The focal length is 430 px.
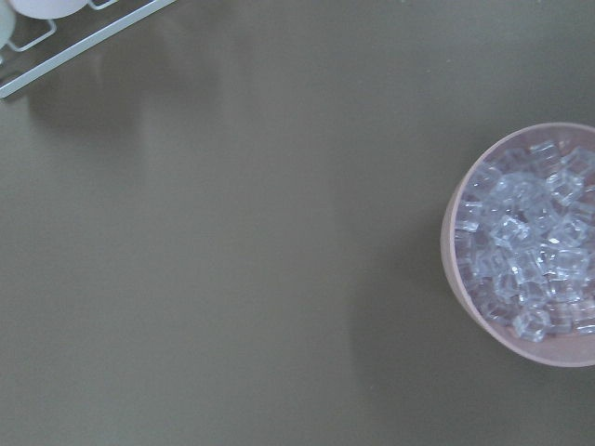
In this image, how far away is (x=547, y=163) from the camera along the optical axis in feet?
1.27

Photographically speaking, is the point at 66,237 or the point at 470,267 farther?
the point at 66,237

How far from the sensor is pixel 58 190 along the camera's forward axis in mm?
432

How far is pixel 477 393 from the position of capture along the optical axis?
0.43 metres

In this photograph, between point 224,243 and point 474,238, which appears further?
point 224,243

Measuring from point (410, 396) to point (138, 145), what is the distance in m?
0.37

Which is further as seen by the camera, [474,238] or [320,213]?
[320,213]

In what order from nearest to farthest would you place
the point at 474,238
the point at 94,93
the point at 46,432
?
the point at 474,238 < the point at 46,432 < the point at 94,93

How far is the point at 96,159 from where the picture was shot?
0.44m

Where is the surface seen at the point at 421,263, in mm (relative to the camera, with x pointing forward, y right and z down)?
(442, 126, 39)

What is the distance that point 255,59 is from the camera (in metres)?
0.46

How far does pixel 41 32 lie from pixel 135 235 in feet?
0.77

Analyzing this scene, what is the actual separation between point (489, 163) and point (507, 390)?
230 mm

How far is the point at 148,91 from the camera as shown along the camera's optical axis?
1.470ft

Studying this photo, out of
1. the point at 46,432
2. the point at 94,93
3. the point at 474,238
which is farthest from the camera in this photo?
the point at 94,93

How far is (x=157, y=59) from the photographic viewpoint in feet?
1.48

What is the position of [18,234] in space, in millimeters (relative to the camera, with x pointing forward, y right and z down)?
(425, -276, 9)

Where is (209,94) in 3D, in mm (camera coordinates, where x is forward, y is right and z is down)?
(451, -92, -137)

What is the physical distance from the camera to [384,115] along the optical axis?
18.01 inches

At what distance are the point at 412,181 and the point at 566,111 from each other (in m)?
0.19

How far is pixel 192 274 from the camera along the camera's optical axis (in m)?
0.43

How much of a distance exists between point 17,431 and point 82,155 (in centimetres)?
27.1

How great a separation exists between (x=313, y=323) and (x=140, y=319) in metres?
0.17
